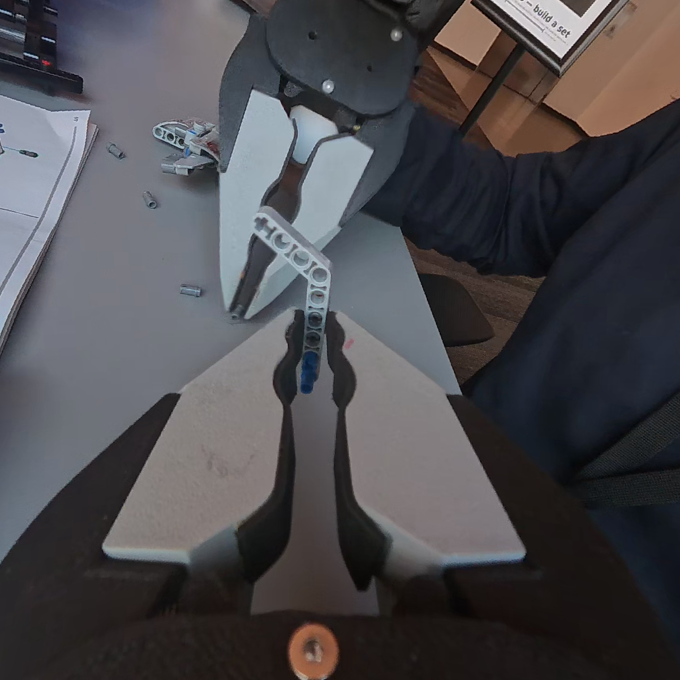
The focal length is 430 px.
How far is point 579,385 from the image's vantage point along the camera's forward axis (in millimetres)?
285

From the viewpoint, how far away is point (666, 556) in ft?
0.74

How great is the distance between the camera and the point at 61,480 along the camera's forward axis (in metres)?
0.14

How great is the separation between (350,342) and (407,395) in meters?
0.03

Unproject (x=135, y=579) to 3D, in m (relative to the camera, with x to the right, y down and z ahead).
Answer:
(-0.029, 0.034, 0.058)

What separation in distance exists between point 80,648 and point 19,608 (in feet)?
0.04

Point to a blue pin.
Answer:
(308,373)

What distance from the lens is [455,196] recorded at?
38.1cm

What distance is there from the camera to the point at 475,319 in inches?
19.86

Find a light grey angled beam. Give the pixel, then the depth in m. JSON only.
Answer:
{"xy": [306, 269], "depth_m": 0.139}

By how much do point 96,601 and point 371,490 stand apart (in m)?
0.04

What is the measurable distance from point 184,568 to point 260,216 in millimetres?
101

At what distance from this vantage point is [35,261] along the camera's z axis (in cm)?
18.2

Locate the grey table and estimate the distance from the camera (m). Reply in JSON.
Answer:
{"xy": [116, 341], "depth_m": 0.183}

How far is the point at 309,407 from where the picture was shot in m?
0.21

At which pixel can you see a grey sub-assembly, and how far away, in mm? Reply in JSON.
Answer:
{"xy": [188, 145], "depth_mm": 278}

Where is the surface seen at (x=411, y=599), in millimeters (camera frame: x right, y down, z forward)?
(9, 35, 57)

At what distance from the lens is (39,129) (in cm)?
24.2
